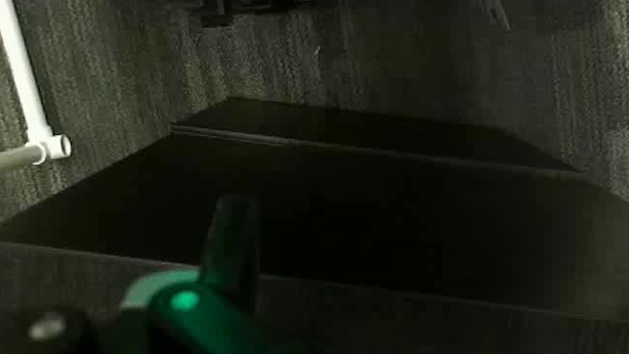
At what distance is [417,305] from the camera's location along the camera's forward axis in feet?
1.181

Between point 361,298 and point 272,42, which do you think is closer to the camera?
point 361,298

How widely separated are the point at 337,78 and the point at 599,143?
0.510m

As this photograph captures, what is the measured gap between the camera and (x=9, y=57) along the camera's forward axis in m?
1.308

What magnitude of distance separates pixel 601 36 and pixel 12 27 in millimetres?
1063

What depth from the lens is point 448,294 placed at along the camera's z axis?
36.2 centimetres

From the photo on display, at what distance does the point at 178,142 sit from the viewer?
2.375 ft

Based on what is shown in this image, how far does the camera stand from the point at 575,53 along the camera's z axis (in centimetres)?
129.8

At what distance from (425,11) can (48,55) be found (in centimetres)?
69.7

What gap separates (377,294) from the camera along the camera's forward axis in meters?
0.360

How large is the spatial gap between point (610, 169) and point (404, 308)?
110.9 centimetres

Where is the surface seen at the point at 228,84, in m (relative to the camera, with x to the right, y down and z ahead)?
(-0.159, -0.171, 1.334)

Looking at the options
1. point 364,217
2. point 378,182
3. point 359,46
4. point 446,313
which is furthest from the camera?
point 359,46

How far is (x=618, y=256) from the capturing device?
17.99 inches

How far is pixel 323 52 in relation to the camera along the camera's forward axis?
1.316 meters

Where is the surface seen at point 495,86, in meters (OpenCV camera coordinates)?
(0.338, -0.168, 1.315)

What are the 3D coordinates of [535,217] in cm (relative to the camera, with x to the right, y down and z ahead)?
(17.5, 3.2, 55.5)

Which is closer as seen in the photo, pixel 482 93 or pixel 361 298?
pixel 361 298

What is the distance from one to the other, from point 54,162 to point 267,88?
1.432 ft

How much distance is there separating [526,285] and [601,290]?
0.042 m

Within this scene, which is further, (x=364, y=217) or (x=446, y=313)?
(x=364, y=217)

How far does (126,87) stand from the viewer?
52.97 inches

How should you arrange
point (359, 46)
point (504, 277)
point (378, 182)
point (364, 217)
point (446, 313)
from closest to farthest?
point (446, 313) < point (504, 277) < point (364, 217) < point (378, 182) < point (359, 46)
